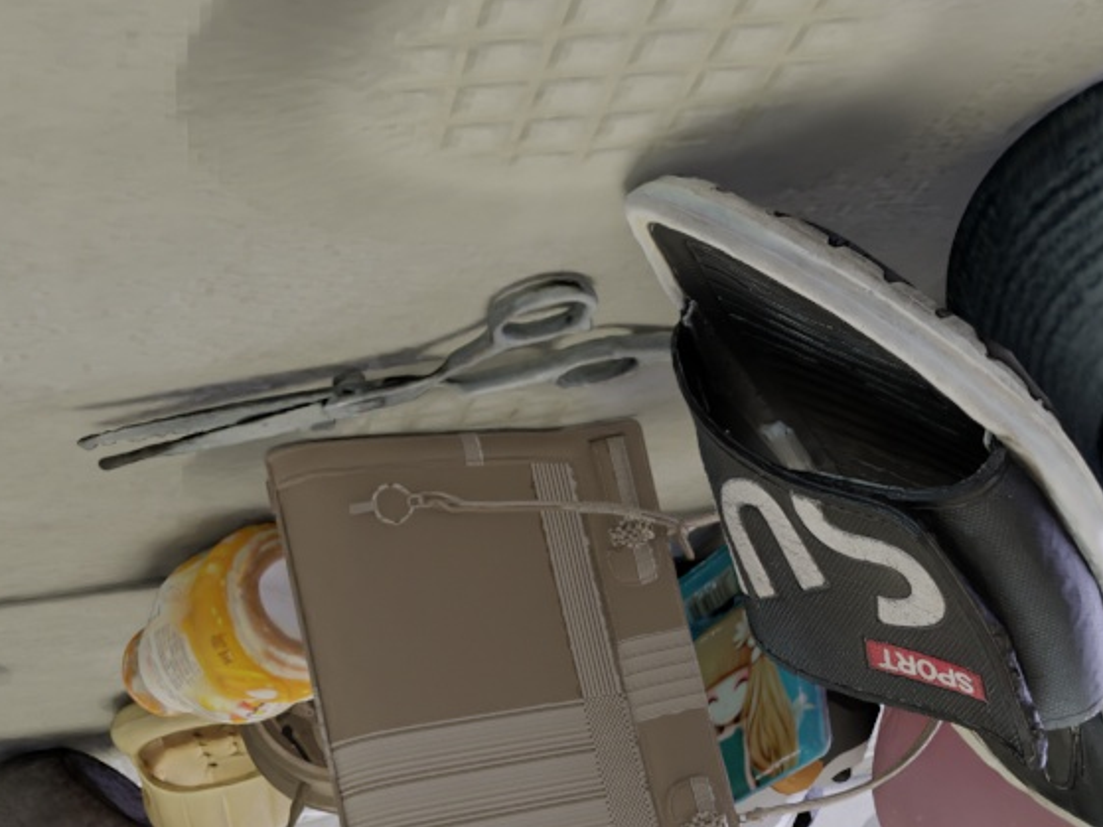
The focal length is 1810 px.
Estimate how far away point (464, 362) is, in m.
0.476
